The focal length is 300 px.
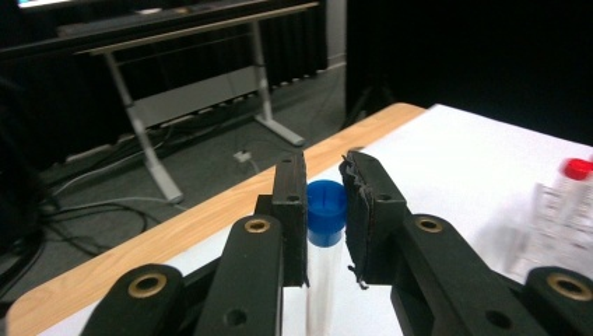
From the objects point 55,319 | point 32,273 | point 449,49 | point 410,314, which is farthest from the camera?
point 32,273

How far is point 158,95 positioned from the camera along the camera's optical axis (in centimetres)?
156.0

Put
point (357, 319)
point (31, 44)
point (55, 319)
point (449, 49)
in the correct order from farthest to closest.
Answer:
point (449, 49) > point (31, 44) > point (55, 319) > point (357, 319)

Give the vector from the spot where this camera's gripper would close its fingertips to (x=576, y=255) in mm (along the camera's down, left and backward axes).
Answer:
(73, -250, -166)

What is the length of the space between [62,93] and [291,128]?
1.311 m

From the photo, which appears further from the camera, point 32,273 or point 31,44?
point 32,273

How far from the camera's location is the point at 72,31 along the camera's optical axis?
38.06 inches

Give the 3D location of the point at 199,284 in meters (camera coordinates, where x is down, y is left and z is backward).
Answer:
(0.025, 0.021, -0.065)

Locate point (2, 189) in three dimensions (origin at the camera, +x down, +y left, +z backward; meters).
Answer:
(0.081, 1.129, -1.158)

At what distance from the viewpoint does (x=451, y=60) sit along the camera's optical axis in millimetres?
1118

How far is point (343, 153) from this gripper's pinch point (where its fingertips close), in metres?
0.478

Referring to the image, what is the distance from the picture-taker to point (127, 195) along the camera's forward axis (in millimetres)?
1537

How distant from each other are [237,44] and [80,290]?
1908mm

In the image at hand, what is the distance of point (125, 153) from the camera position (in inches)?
73.02

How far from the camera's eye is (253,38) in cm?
165.8

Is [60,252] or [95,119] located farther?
[95,119]

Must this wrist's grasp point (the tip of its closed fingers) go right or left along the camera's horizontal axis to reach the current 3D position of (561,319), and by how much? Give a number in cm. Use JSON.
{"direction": "right", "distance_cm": 3.3}

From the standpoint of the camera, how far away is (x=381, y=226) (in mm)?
75

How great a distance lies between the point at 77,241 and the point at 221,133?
0.980 m

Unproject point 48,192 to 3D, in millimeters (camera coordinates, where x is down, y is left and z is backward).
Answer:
(102, 1062, -1288)

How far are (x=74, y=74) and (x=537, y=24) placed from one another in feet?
6.855

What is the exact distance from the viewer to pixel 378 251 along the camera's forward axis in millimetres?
78

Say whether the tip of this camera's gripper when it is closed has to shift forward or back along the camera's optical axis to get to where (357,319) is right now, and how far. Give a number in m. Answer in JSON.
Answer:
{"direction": "forward", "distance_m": 0.189}

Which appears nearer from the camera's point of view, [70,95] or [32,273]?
[32,273]

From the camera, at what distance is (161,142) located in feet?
6.174

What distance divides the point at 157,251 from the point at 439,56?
3.852 ft

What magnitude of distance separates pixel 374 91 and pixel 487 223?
1.307m
